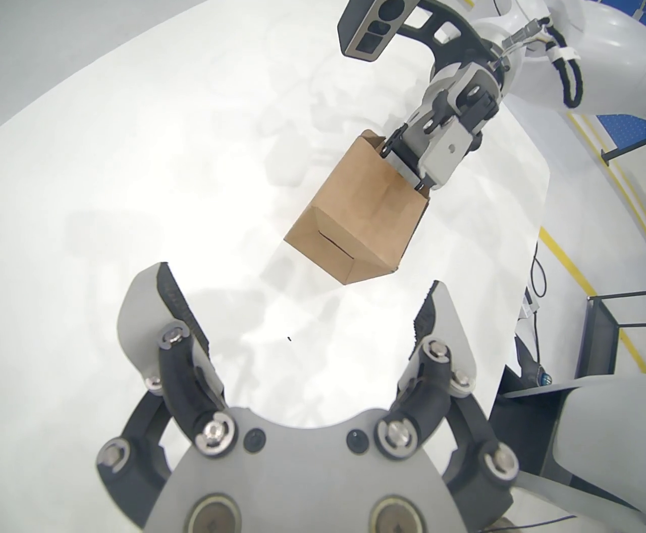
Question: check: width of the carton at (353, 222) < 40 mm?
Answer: no

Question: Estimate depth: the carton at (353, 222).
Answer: The carton at (353, 222) appears at a camera distance of 177 mm.

